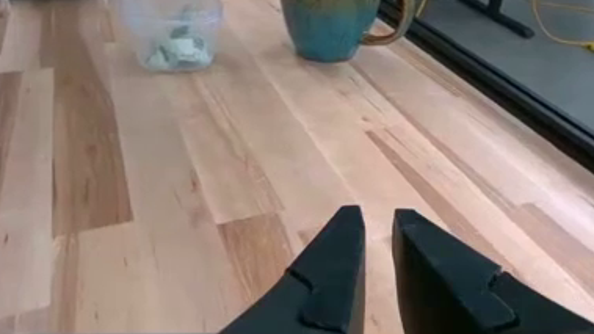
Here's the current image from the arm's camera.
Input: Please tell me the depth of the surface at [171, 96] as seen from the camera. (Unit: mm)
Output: 440
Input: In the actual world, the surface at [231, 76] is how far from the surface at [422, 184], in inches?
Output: 8.4
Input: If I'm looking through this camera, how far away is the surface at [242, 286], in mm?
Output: 280
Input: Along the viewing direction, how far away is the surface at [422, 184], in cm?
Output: 35.9
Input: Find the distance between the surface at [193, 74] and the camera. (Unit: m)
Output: 0.475
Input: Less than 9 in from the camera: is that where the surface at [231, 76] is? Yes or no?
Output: No.
